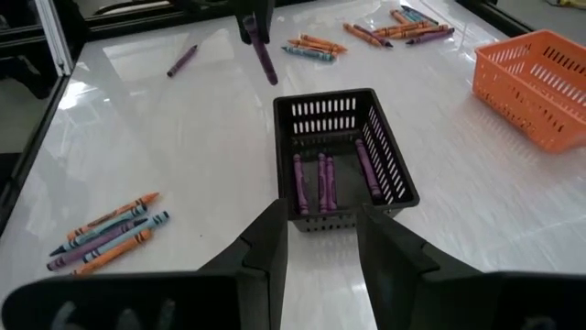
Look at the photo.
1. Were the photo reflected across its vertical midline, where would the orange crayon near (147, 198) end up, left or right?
right
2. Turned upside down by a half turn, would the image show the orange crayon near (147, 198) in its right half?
yes
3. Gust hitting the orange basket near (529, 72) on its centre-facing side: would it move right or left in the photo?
right
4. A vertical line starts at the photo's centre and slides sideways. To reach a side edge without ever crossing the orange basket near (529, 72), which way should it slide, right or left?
left
